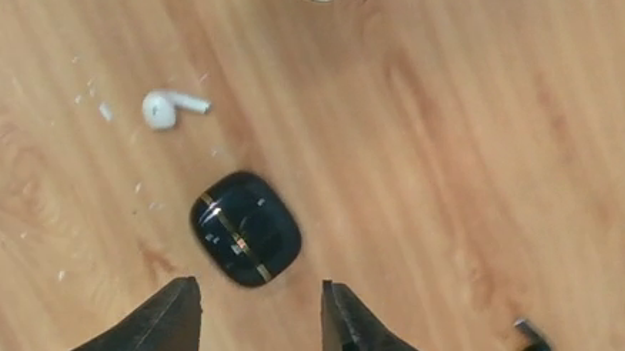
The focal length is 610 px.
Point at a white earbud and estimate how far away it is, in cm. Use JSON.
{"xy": [163, 100], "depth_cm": 29.1}
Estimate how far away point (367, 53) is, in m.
0.32
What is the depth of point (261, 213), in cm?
28.8
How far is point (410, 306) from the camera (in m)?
0.34
